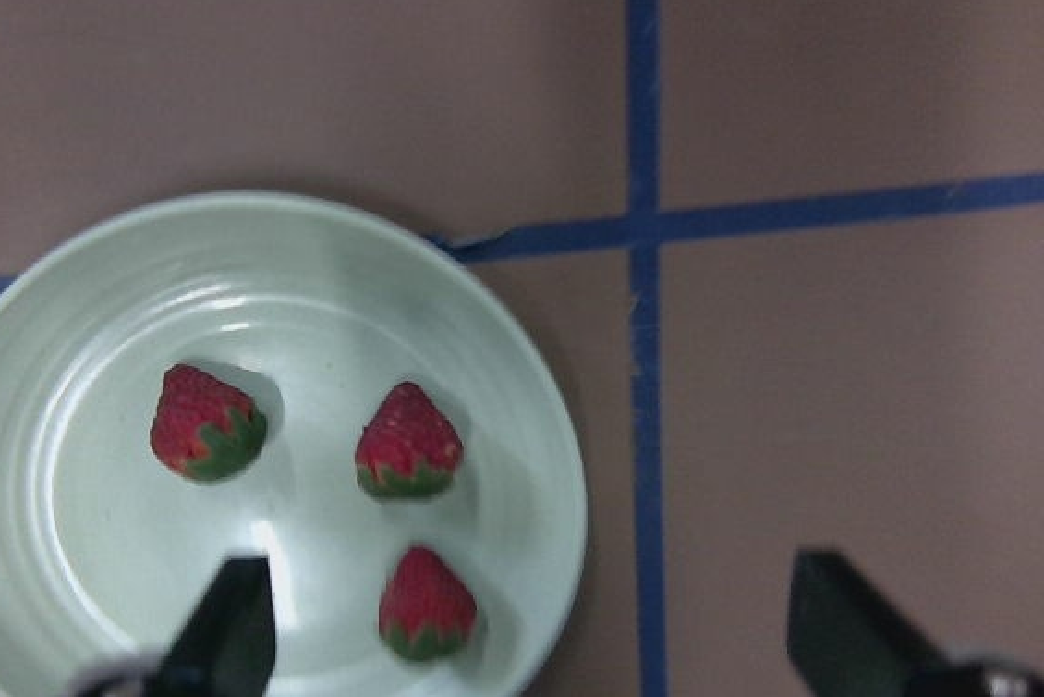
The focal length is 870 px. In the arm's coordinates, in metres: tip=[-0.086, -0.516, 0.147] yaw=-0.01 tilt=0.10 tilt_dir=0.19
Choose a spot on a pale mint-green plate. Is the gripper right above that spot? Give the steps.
Pale mint-green plate: pixel (69, 553)
Going straight down, the gripper lands at: (477, 426)
Gap right in the image ~ -0.131 m
Gap up in the image ~ -0.038 m
Image right, in the arm's axes = (cos(yaw), sin(yaw)) = (cos(-0.01), sin(-0.01)) = (1.000, -0.010)
Image up, in the arm's axes = (-sin(yaw), cos(yaw)) = (0.010, 1.000)
Move = gap right * image right + gap up * image up = -0.131 * (1.000, -0.010) + (-0.038) * (0.010, 1.000) = (-0.131, -0.037) m
New position = tip + move = (-0.086, -0.516) + (-0.131, -0.037) = (-0.217, -0.553) m
Length of the move = sqrt((-0.131)**2 + (-0.037)**2) = 0.136 m
Lined up (within 0.02 m)? 0.136 >= 0.02, so no
